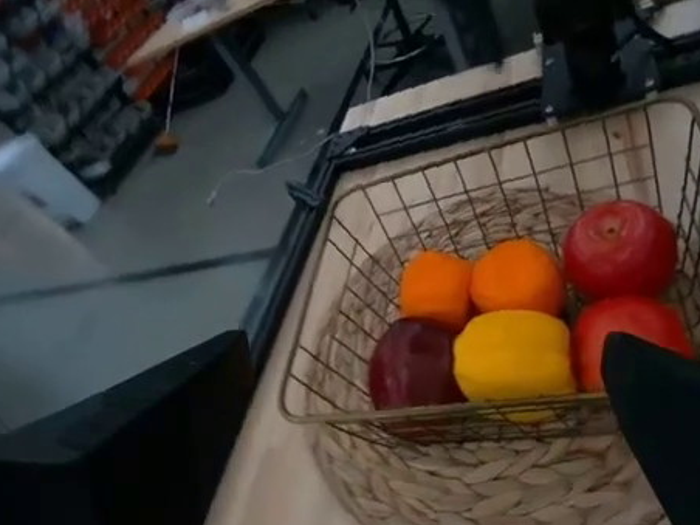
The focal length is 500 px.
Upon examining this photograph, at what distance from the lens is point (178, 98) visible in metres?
4.144

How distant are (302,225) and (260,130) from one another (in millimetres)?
2753

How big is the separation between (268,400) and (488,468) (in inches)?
9.52

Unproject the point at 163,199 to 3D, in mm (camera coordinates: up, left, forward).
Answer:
(401, 1177, 3290)

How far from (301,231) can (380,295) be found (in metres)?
0.181

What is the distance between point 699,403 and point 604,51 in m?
0.575

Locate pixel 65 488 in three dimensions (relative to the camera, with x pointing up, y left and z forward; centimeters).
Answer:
(-2.4, 3.0, 5.5)

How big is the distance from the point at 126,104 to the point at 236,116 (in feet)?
3.174

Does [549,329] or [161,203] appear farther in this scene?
[161,203]

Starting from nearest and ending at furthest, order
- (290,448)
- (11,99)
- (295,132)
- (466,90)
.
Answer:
1. (290,448)
2. (466,90)
3. (295,132)
4. (11,99)

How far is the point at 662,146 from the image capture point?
18.97 inches

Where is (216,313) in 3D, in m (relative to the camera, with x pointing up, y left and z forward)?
(-0.218, 0.562, 2.171)

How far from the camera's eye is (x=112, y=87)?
151.69 inches

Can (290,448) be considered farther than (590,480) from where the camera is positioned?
Yes

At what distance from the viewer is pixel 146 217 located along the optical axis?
321.2 centimetres

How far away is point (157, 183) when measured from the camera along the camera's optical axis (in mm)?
3504

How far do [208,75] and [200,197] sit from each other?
142.2 centimetres

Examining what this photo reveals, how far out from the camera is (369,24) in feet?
11.118

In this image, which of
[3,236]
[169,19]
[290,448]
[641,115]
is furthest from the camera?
[3,236]

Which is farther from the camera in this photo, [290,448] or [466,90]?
[466,90]

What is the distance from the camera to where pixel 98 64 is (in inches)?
148.71

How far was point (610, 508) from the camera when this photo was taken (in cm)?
29.8

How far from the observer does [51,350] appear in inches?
103.53
